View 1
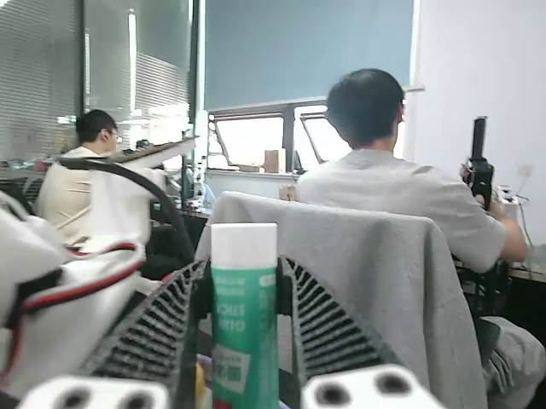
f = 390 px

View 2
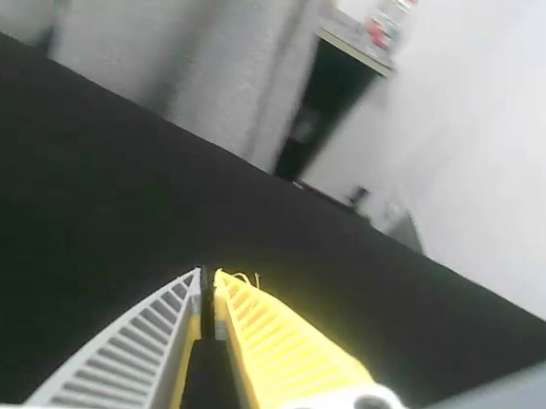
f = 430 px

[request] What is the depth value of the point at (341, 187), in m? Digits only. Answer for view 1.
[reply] 0.91
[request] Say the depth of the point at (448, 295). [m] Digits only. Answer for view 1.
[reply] 0.66
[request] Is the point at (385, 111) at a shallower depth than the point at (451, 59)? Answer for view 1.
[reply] yes
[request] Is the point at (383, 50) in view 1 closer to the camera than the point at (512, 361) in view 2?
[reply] no
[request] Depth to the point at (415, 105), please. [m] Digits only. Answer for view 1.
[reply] 1.97
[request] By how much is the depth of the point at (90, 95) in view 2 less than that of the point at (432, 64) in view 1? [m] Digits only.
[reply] 1.50
